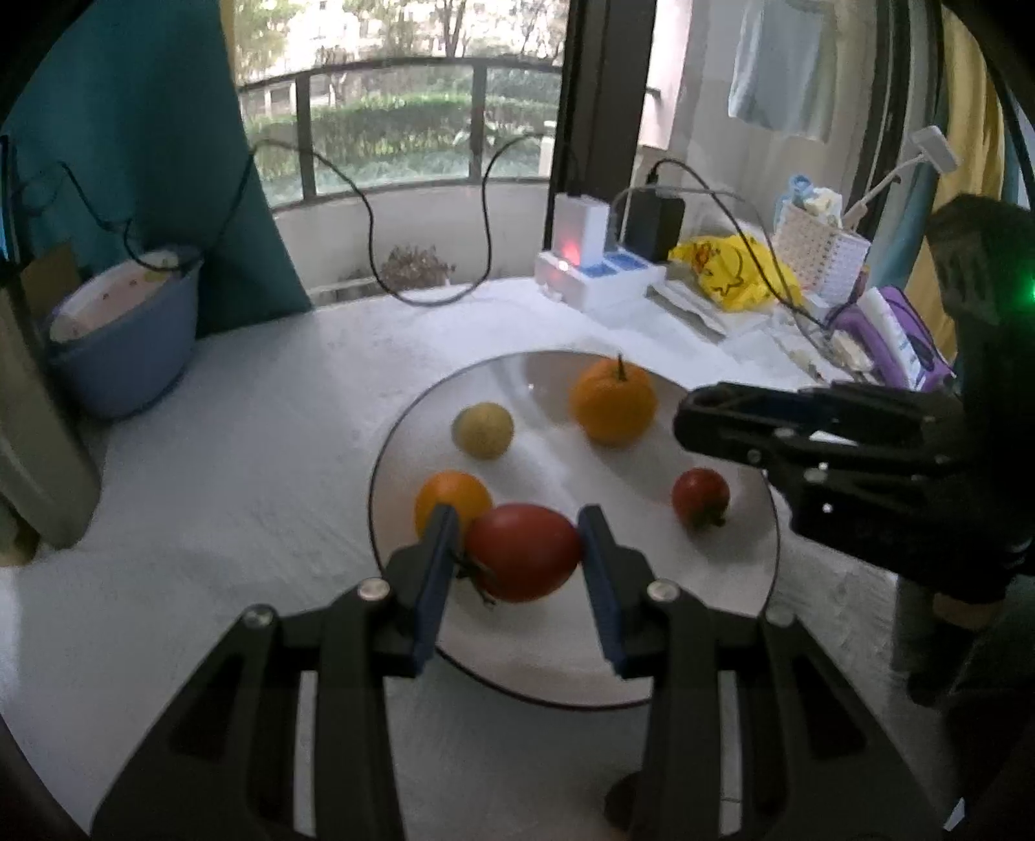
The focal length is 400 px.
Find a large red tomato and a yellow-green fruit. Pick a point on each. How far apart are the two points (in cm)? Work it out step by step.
Large red tomato: pixel (522, 550), depth ≈ 10.3 cm
Yellow-green fruit: pixel (482, 429), depth ≈ 17.6 cm
Difference across the image ≈ 3.5 cm
Depth difference = 17.6 − 10.3 = 7.3 cm
Straight-line distance = √(difference across the image² + depth difference²) = √(3.5² + 7.3²) = 8.1 cm
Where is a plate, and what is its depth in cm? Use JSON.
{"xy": [690, 572], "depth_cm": 14.9}
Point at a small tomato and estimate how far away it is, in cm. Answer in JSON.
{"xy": [701, 496], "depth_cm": 15.2}
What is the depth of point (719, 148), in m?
1.22
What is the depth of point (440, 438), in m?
0.18
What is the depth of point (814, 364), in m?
0.28
